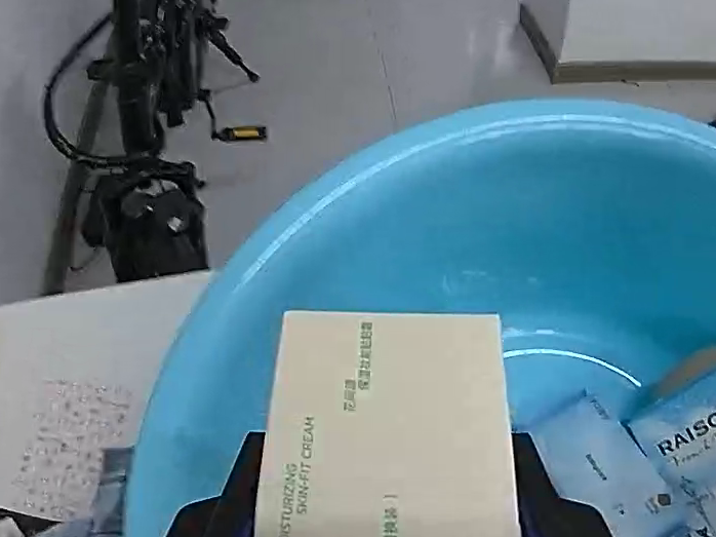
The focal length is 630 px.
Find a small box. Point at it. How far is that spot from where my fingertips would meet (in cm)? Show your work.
Where the fingertips would meet: pixel (386, 451), depth ≈ 13.1 cm
Small box: pixel (386, 527), depth ≈ 9.1 cm
Ahead = object depth - fingertip depth = 9.1 - 13.1 = -4.0 cm
Right of the fingertips ≈ 0.0 cm
Down from the fingertips ≈ 0.2 cm
Distance = √(ahead² + right² + down²) = √((-4.0)² + 0.0² + 0.2²) = 4.0 cm
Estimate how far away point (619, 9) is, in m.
1.43
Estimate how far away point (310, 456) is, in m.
0.10
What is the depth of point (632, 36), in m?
1.51
